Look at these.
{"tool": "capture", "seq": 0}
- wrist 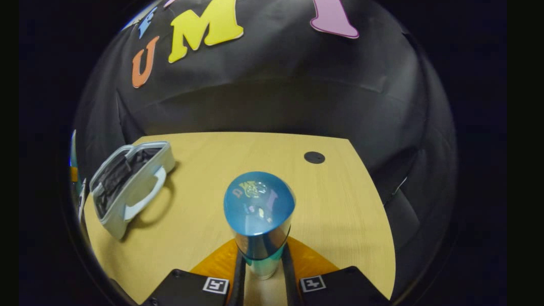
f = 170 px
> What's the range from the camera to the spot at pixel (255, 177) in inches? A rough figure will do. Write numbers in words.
three inches
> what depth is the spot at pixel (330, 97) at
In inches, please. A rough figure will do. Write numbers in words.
seventeen inches
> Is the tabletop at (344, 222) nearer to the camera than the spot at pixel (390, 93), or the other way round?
the tabletop at (344, 222)
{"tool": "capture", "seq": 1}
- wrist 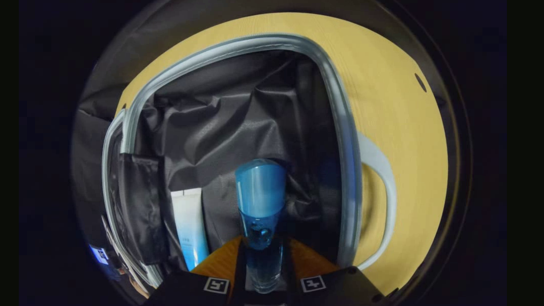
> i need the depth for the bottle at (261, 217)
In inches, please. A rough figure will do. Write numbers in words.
five inches
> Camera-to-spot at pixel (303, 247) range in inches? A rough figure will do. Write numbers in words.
four inches
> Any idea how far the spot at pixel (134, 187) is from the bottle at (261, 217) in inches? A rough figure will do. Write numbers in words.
six inches
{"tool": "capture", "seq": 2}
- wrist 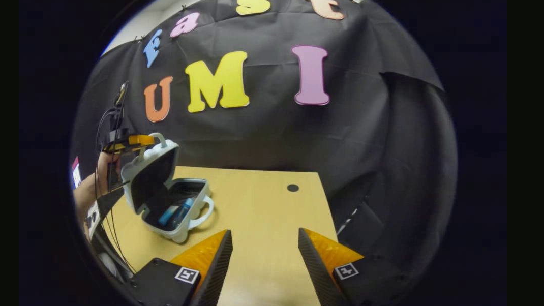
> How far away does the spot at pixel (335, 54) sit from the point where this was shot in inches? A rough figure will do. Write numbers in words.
twenty-three inches
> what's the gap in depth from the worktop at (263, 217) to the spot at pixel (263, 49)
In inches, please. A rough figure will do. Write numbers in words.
four inches
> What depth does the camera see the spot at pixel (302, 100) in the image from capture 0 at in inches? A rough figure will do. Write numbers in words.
seventeen inches
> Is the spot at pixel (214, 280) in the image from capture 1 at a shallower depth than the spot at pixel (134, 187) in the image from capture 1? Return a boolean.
true
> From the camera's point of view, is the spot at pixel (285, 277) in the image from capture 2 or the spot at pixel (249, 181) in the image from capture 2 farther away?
the spot at pixel (249, 181) in the image from capture 2
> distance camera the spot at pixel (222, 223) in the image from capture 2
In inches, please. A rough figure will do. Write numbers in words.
eighteen inches
